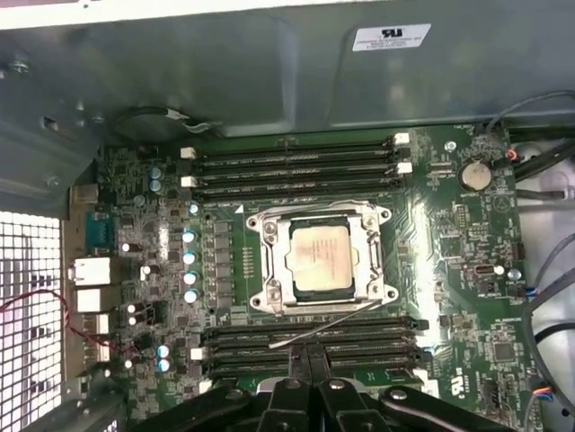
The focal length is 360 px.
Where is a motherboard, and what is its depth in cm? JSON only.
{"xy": [248, 242], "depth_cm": 25.3}
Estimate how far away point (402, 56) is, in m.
0.17
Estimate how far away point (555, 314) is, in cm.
25.6
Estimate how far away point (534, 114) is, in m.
0.25
